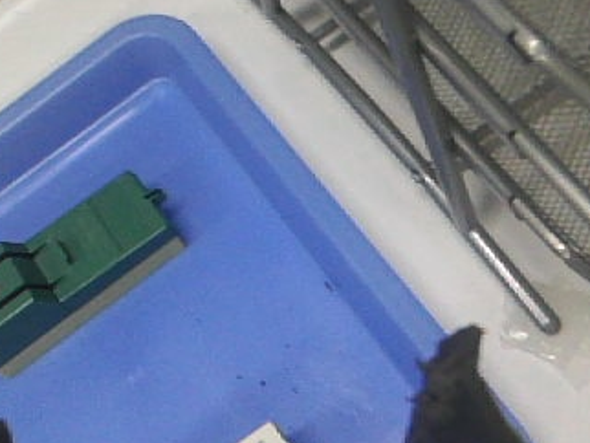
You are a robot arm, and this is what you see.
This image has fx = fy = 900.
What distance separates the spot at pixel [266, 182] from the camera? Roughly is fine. Roughly 0.46 m.
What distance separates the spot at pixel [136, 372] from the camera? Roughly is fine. Roughly 0.44 m.
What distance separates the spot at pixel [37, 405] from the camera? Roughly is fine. Roughly 0.45 m.
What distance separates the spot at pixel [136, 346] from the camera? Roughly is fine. Roughly 0.45 m.
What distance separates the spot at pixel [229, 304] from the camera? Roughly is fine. Roughly 0.45 m.
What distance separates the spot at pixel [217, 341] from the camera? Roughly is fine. Roughly 0.44 m.
